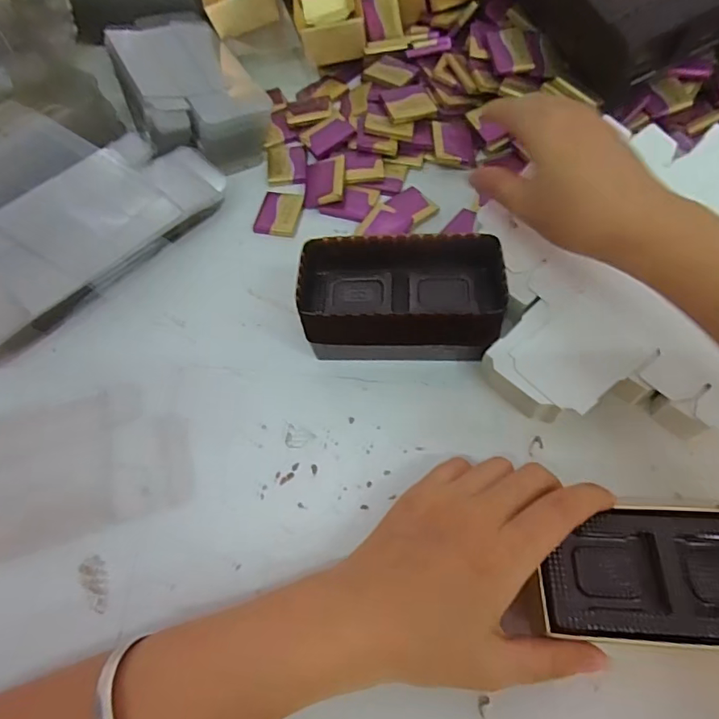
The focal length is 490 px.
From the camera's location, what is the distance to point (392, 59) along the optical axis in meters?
0.422

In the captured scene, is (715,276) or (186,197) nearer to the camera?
(715,276)

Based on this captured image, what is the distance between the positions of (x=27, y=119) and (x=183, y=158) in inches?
4.39

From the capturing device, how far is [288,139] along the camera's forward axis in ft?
1.362

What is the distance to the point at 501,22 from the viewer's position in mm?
423

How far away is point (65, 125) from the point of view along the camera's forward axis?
36.1cm

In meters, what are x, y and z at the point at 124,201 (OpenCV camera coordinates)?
(-0.161, -0.108, 0.338)

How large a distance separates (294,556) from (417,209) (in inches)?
9.81

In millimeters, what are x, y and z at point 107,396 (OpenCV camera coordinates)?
(-153, 23, 299)

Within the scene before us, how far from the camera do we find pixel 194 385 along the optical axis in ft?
1.007

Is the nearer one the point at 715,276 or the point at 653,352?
the point at 715,276

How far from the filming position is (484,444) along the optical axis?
0.930 ft

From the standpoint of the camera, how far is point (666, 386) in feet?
0.884

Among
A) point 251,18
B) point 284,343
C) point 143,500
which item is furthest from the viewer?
point 251,18

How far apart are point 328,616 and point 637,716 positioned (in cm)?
14.6

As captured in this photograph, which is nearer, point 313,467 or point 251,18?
point 313,467

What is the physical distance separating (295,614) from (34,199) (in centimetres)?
31.7

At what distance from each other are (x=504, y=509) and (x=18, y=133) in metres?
0.405

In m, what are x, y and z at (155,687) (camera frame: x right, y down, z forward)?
(-0.081, 0.129, 0.195)

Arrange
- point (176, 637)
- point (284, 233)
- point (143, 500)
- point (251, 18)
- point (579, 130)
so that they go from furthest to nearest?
point (251, 18) > point (284, 233) > point (143, 500) > point (579, 130) > point (176, 637)

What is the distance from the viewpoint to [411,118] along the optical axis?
393 millimetres

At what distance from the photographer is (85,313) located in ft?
1.048

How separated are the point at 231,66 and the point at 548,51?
0.886 ft
